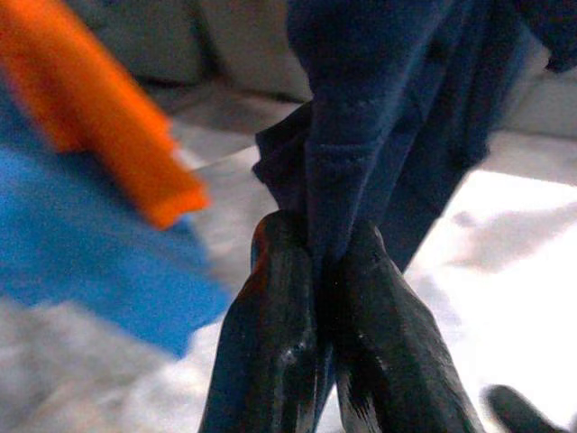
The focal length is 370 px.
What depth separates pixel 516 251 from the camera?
789 mm

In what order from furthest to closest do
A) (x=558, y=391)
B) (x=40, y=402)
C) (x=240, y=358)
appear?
(x=40, y=402), (x=558, y=391), (x=240, y=358)

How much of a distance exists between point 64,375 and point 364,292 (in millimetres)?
978

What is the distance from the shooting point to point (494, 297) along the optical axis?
0.74 metres

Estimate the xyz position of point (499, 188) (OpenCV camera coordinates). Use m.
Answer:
(0.497, -0.067, 0.850)

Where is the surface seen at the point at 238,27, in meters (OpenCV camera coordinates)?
(-0.120, -0.445, 0.844)

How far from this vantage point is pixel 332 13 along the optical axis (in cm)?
6.1

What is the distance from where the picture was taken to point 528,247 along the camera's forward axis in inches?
31.18

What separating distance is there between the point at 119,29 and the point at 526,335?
116.1 cm

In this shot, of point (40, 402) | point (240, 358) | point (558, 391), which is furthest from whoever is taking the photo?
point (40, 402)

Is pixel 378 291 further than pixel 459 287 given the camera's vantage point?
No

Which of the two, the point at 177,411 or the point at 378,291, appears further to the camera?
the point at 177,411

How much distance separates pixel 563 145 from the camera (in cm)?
88.2

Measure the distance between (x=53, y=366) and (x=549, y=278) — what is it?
1111 millimetres

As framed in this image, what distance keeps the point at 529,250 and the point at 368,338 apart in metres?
0.90

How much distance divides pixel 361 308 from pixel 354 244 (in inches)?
0.55

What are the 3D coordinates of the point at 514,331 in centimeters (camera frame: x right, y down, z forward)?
(44.2, 22.4, 70.6)

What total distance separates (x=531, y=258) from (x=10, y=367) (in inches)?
47.07

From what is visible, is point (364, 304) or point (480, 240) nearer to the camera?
point (364, 304)

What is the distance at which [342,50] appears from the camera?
62mm

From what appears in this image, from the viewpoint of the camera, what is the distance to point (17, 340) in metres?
0.84

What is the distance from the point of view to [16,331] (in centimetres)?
84.7

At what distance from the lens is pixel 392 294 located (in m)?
0.06
